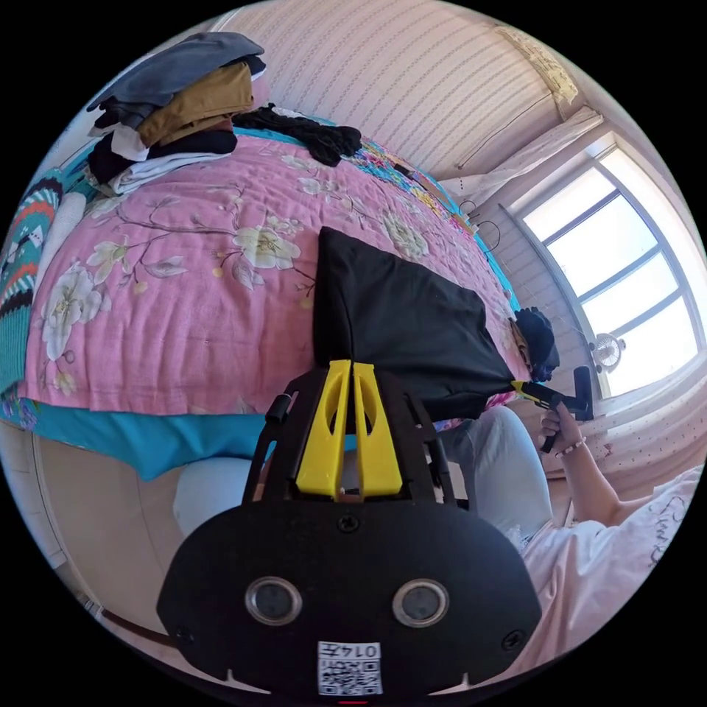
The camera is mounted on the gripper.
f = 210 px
From the viewpoint of this shot, is the point at column 394, row 232 under 40 cm away?
No
Compute the depth of the point at column 172, row 341 in camera coordinates. [cm] Leave out the unit.
16.6
Give me the range from the camera to the point at column 258, row 315. [cm] Leave out the unit.
22.7
Roughly how far is the point at column 258, row 315 from the point at column 507, row 331 in the actual scene? [cm] Leave out the unit.
86.3
Camera distance of the point at column 513, row 364? [cm] Leave out the unit.
60.9
How far do you reckon the point at column 513, row 364 is from the point at column 172, row 341? [cm] Leave out the unit.
87.4
Which has the larger depth value, the point at column 223, row 363 or the point at column 507, row 331?
point at column 507, row 331
From this vantage point, how far off is the point at column 176, row 278? [cm] Leave out the unit.
18.1
